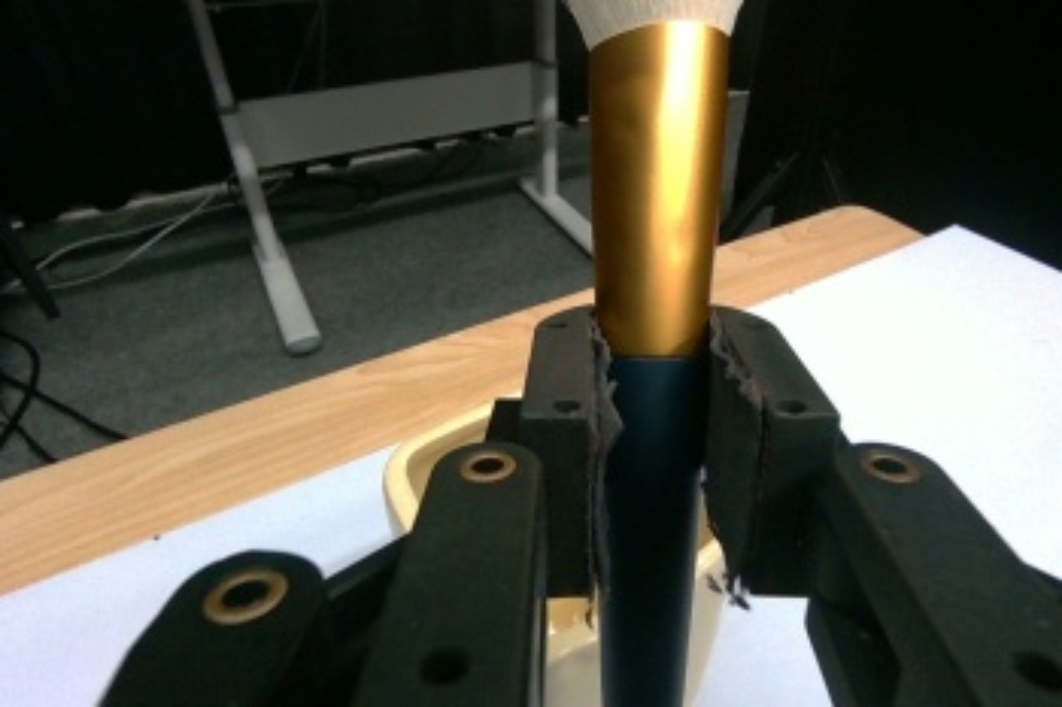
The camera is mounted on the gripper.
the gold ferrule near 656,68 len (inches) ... 1.7
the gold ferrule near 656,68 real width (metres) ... 0.017
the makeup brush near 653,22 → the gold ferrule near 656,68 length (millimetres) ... 6
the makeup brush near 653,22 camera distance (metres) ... 0.083
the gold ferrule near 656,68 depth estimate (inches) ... 3.2
